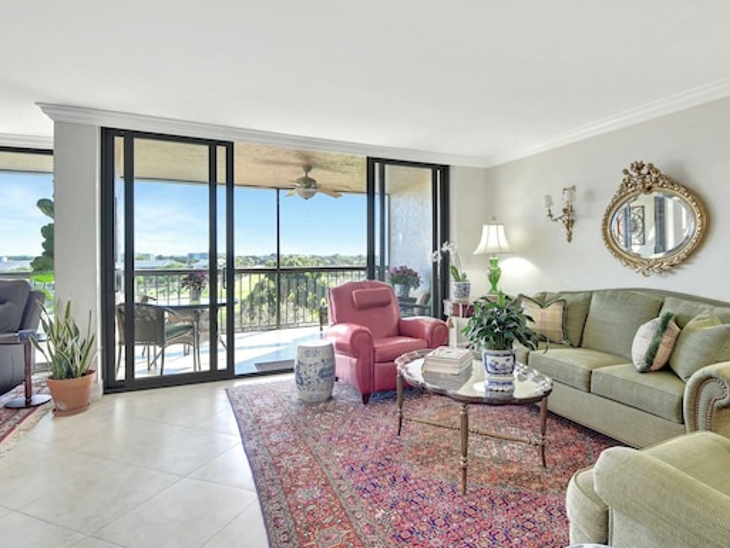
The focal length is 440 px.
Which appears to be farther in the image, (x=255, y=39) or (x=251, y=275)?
(x=251, y=275)

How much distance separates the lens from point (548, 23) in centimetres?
225

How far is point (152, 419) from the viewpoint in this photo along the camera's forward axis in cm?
339

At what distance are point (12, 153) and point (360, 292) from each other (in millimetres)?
3975

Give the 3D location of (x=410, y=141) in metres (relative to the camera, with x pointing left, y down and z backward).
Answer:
(-0.50, -1.43, -4.68)

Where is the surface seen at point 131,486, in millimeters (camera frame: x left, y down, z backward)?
(1227, 1124, -2409)

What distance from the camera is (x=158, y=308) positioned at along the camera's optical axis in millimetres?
4255

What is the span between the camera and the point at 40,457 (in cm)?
279

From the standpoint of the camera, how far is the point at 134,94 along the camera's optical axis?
345 centimetres

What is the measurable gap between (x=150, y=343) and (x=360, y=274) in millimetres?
3793

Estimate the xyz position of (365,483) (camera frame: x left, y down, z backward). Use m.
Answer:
(-0.01, 1.12, -2.35)

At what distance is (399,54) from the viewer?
105 inches

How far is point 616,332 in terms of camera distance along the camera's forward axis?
330 cm

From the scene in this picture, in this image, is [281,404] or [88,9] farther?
[281,404]

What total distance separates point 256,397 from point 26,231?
3.32m

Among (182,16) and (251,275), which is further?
(251,275)

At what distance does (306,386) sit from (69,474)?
161cm

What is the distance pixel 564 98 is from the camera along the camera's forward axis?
3.31 metres

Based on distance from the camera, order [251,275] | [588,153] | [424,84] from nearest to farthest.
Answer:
[424,84] < [588,153] < [251,275]

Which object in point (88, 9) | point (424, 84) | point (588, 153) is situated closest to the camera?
point (88, 9)

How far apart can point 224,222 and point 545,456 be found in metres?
3.51

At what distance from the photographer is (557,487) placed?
2219 millimetres

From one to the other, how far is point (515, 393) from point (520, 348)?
142 cm
